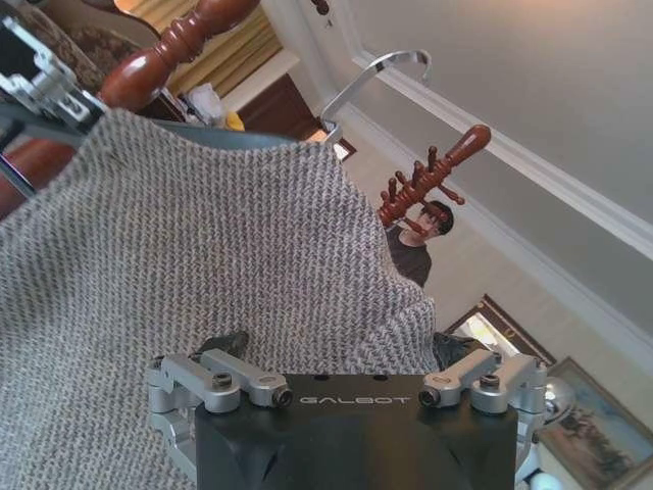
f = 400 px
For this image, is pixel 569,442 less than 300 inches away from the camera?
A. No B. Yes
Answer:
B.
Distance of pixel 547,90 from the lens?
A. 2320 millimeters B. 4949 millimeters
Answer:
A.
